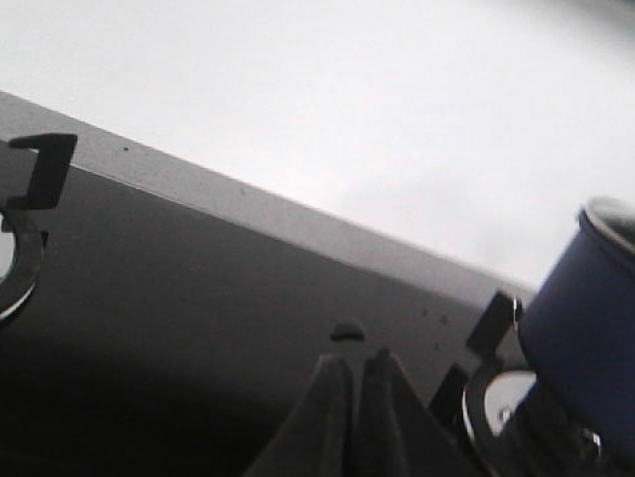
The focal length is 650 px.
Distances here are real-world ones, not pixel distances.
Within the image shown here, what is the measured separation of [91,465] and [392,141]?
0.38m

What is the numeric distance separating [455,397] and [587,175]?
0.29 m

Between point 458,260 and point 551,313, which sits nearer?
point 551,313

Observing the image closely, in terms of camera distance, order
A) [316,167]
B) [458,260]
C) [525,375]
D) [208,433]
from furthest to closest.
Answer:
[458,260], [316,167], [525,375], [208,433]

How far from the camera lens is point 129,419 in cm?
30.9

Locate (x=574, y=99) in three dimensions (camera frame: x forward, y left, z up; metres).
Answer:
(0.563, -0.226, 0.122)

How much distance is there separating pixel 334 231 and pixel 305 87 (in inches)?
4.95

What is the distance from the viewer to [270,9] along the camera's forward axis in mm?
522

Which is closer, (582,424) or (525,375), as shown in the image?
(582,424)

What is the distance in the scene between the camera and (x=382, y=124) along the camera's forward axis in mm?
569

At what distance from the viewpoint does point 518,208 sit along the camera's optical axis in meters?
0.61

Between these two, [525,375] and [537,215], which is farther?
[537,215]

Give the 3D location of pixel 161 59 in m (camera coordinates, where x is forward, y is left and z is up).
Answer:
(0.537, 0.125, 0.145)

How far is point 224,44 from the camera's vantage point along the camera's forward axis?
20.98 inches

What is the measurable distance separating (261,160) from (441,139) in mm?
161

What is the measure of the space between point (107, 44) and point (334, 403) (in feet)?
1.66

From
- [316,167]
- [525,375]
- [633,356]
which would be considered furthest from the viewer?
[316,167]

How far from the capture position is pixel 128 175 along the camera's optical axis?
0.51 metres

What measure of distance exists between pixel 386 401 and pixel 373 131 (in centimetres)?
50.2

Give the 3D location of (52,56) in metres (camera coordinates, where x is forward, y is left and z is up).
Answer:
(0.534, 0.209, 0.144)

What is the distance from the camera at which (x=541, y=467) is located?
0.37 m

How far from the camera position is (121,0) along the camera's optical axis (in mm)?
516

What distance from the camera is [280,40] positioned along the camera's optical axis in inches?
20.97
